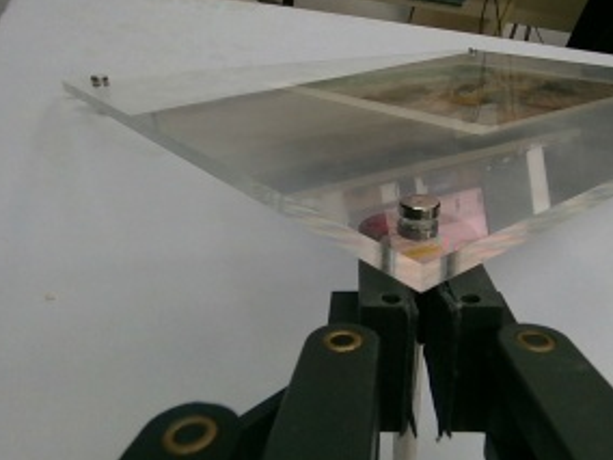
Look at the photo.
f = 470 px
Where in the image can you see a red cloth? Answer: I can't see the red cloth here.
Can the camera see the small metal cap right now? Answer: Yep.
